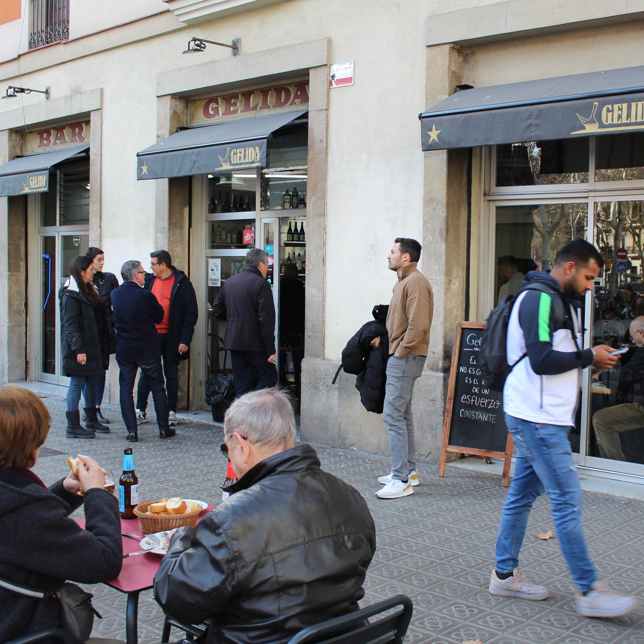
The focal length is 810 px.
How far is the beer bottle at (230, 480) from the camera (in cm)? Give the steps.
Endpoints: (229, 461), (224, 501)
True span ≈ 15.5 cm
Apparent span = √((229 − 224)² + (501 − 461)²) = 40 px
Distance = focal length × true span / apparent span = 810 × 15.5 / 40 = 313.9 cm
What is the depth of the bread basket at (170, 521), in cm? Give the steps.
Endpoints: (133, 509), (201, 517)
True span ≈ 25.8 cm
Apparent span = √((201 − 133)² + (517 − 509)²) = 68 px
Distance = focal length × true span / apparent span = 810 × 25.8 / 68 = 307.3 cm
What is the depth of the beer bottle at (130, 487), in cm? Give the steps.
Endpoints: (129, 447), (129, 519)
True span ≈ 29.5 cm
Apparent span = 519 − 447 = 72 px
Distance = focal length × true span / apparent span = 810 × 29.5 / 72 = 331.9 cm
